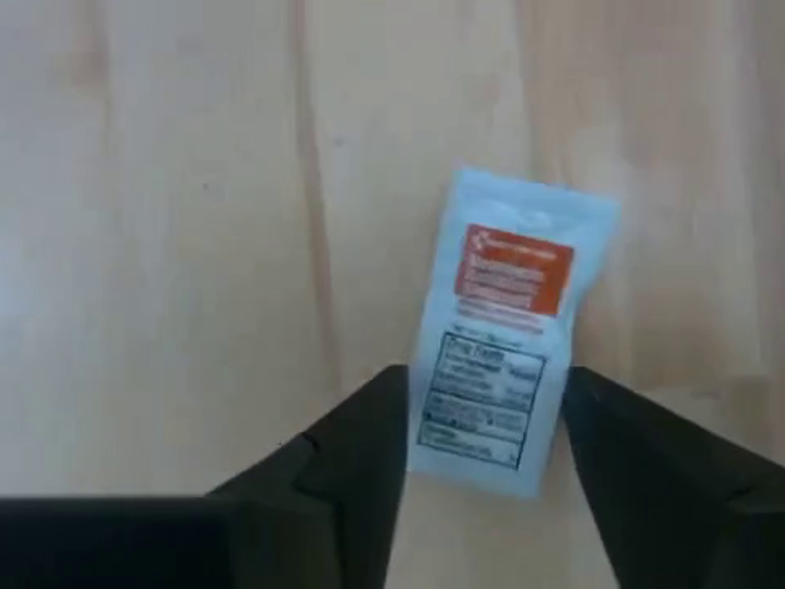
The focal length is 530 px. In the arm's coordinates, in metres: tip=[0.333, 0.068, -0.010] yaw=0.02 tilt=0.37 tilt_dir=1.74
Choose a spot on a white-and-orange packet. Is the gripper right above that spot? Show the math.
White-and-orange packet: at (499, 328)
Going straight down, the gripper lands at: (492, 387)
Offset right in the picture ≈ 0.001 m
Offset up in the picture ≈ 0.012 m
Picture right, in the arm's axes = (cos(yaw), sin(yaw)) = (cos(0.02), sin(0.02)) = (1.000, 0.020)
Picture up, in the arm's axes = (-sin(yaw), cos(yaw)) = (-0.020, 1.000)
Move = offset right * picture right + offset up * picture up = 0.001 * (1.000, 0.020) + 0.012 * (-0.020, 1.000) = (0.001, 0.012) m
Target = tip + move = (0.333, 0.068) + (0.001, 0.012) = (0.334, 0.080) m
Distance to move = sqrt(0.001^2 + 0.012^2) = 0.012 m
Lined up (within 0.02 m)? 0.012 < 0.02, so yes
